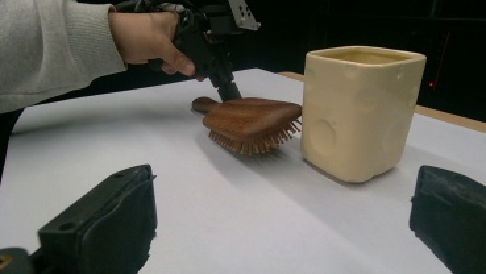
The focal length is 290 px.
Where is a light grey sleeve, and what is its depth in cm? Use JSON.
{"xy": [48, 49], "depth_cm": 33.2}
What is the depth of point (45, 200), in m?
0.259
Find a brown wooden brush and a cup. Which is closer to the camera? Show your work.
Brown wooden brush: pixel (250, 123), depth ≈ 28.8 cm
Cup: pixel (361, 78), depth ≈ 21.4 cm
Comparison: 21.4 < 28.8
Closer: cup
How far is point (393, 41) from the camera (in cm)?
136.0
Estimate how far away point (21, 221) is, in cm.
23.5
